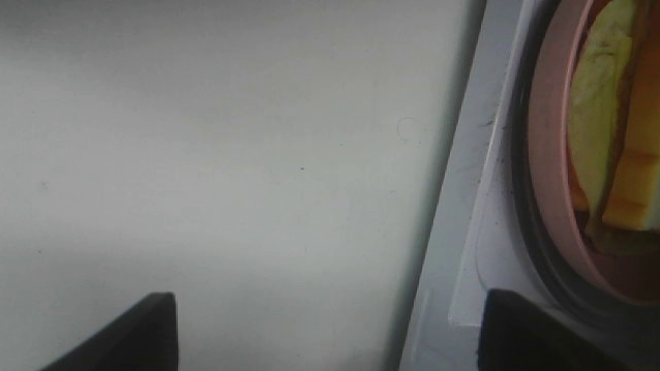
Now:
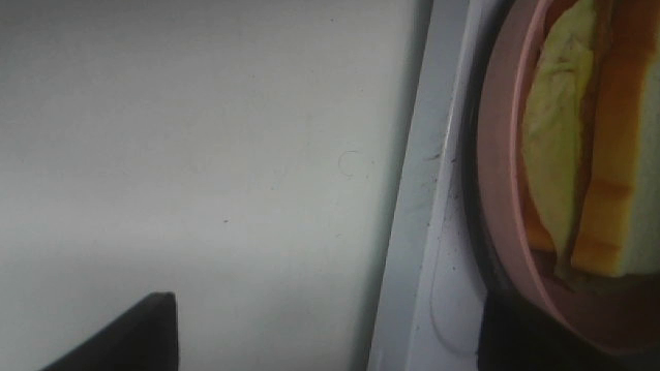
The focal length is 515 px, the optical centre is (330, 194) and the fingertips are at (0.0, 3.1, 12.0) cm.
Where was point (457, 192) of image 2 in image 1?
[504, 157]
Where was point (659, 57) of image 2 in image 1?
out of view
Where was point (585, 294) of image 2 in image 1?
[607, 255]
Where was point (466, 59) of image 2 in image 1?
[520, 39]
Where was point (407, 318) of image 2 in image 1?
[454, 262]
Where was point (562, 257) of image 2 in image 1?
[593, 216]
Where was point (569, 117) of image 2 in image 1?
[608, 94]
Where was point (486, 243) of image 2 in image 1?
[528, 201]
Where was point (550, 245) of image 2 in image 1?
[585, 205]
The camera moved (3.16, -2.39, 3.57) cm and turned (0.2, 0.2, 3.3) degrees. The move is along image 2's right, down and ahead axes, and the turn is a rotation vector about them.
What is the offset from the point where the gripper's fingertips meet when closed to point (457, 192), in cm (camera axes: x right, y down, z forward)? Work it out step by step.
Match in image 1: (504, 157)
Lens distortion: small
Corrected for the turn = (504, 157) rotated by (-0.2, -0.2, -3.3) degrees = (500, 149)
Parallax in x = 500 − 457 = 43 px
Pixels from centre = 500 − 330 = 170 px
Depth = (focal length × move right − pixels from centre × move ahead) / parallax = (515 × 3.16 − 170 × 3.57) / 43 = (1627.4 − 606.9) / 43 = 1020.5 / 43 = 23.7 cm
Right of the camera = (x − centre x) × depth / focal length = (457 − 330) × 23.7 / 515 = 5.8 cm
Down from the camera = (y − centre y) × depth / focal length = (192 − 194) × 23.7 / 515 = -0.1 cm
Offset = (right, down, depth) − fingertips = (5.8, -0.1, 23.7) − (0.0, 3.1, 12.0) = (5.8, -3.2, 11.7) cm
If I closed now, would that point be between the fingertips? no
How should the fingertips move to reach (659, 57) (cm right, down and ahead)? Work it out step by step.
Match in image 1: out of view, so can't triangulate
Estimated depth ≈ 21.9 cm
Right of the camera ≈ 13.8 cm
Down from the camera ≈ -5.8 cm
Offset = (right, down, depth) − fingertips = (13.8, -5.8, 21.9) − (0.0, 3.1, 12.0) = (13.8, -8.9, 9.9) cm
If I closed now, would that point be between the fingertips? no
